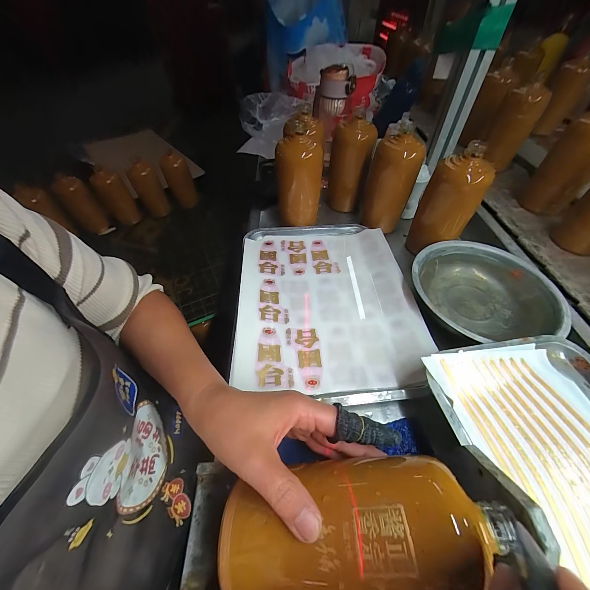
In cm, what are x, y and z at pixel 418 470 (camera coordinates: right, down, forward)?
(8.7, 12.3, 17.6)

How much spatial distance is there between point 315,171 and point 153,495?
49.3cm

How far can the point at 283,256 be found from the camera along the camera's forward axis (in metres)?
0.480

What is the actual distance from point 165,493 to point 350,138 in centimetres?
62.9

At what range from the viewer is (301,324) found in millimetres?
383

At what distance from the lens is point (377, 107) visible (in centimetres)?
82.0

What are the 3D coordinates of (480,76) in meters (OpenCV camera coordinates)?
(0.298, -0.351, 0.405)

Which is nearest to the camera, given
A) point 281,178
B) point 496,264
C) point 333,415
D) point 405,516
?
point 405,516

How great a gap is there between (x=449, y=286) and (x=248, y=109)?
26.05 inches

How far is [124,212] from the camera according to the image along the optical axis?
2.857ft

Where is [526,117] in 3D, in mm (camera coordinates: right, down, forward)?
(499, -382, 544)

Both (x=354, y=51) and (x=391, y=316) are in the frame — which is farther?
(x=354, y=51)

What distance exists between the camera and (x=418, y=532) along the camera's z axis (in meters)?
0.144

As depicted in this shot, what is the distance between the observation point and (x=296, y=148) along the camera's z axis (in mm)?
427

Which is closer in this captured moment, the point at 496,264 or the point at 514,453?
the point at 514,453

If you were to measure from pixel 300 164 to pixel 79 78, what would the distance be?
1316 millimetres

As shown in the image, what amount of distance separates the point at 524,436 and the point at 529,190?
0.549 metres

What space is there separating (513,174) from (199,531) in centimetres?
89.9

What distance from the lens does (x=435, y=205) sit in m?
0.436

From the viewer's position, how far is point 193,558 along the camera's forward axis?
0.218m

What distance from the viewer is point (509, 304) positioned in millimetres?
388

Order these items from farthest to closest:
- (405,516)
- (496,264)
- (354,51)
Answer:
(354,51), (496,264), (405,516)

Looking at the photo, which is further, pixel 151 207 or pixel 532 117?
pixel 151 207
